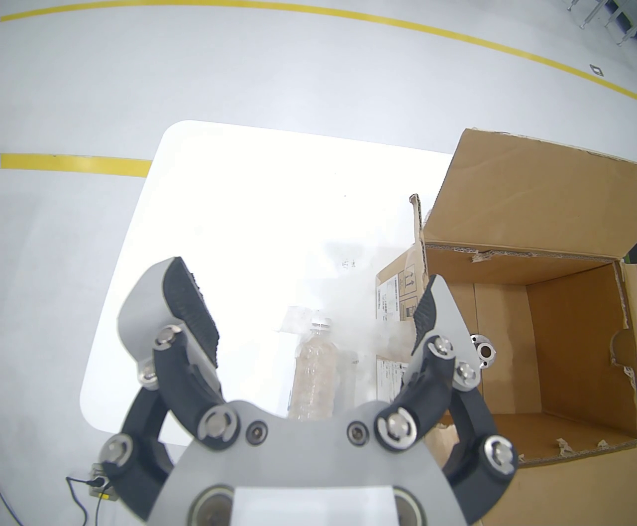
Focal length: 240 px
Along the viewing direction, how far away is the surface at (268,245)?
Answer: 43.2cm.
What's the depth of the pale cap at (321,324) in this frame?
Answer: 39.4cm.
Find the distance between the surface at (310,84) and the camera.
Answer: 134.0cm.
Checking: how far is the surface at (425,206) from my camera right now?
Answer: 47.0cm.
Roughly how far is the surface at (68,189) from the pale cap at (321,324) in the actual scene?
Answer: 149.6cm.
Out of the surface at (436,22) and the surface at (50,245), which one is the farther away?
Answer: The surface at (436,22).
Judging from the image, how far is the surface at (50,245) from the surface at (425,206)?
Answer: 155.4cm.
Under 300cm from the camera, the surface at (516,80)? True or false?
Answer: True.
